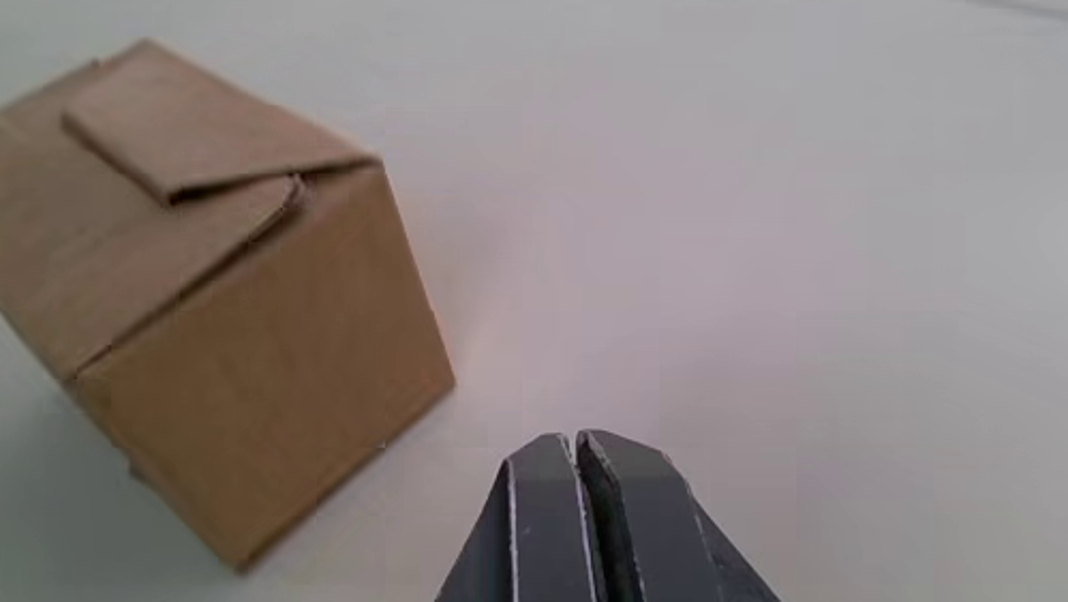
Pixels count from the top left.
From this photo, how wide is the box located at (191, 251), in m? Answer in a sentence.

My estimate is 0.068 m.

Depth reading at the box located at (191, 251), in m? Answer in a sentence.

It's roughly 0.150 m from the lens.

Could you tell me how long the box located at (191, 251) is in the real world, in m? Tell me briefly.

close to 0.125 m

